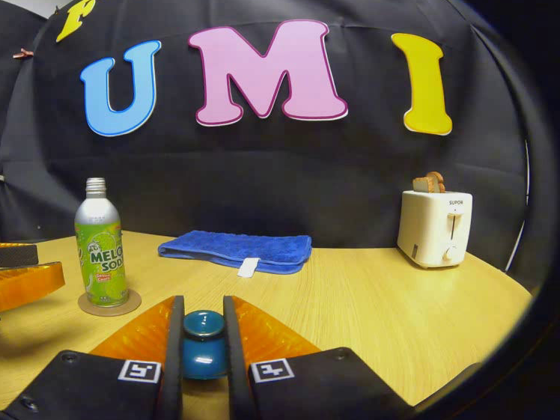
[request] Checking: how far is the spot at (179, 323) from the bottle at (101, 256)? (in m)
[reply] 0.224 meters
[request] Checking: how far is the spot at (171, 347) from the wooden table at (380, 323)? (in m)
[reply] 0.298 meters
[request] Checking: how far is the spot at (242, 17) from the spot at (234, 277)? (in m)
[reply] 0.761 meters
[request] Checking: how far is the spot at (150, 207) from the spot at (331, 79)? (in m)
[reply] 0.686 meters
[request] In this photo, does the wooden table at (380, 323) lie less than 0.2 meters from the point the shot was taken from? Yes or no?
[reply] no
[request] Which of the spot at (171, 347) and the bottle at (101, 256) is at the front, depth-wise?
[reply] the spot at (171, 347)
